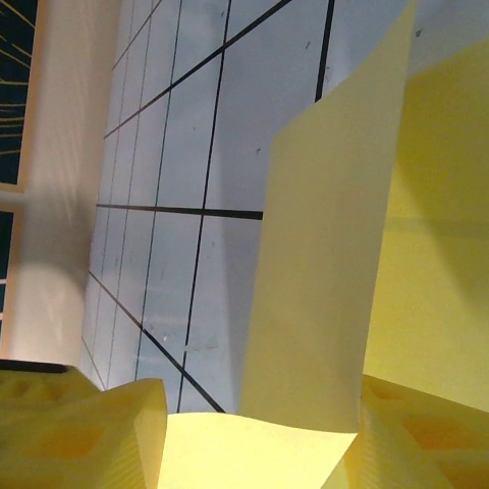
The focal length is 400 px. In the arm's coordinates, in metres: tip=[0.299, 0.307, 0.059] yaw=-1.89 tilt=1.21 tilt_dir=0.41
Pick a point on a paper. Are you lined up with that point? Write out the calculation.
Paper: pixel (436, 341)
Going straight down, the gripper lands at: (391, 390)
Gap right in the image: about 0.017 m
Gap up in the image: about 0.013 m
Image right, in the arm's axes = (cos(yaw), sin(yaw)) = (cos(-1.89), sin(-1.89)) = (-0.314, -0.949)
Image up, in the arm's axes = (-sin(yaw), cos(yaw)) = (0.949, -0.314)
Move = gap right * image right + gap up * image up = 0.017 * (-0.314, -0.949) + 0.013 * (0.949, -0.314) = (0.007, -0.020) m
Target = tip + move = (0.299, 0.307) + (0.007, -0.020) = (0.306, 0.287) m
Length of the move = sqrt(0.007^2 + (-0.020)^2) = 0.021 m
Lined up (within 0.02 m)? 0.021 >= 0.02, so no
